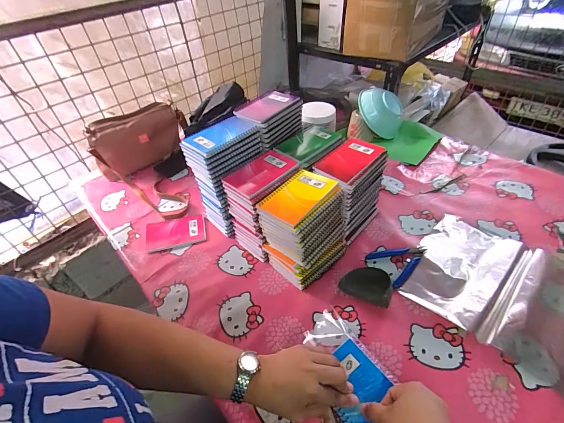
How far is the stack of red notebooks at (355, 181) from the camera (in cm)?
63.7
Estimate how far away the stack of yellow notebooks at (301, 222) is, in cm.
57.2
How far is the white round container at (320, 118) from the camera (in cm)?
80.0
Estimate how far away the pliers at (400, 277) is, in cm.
60.3
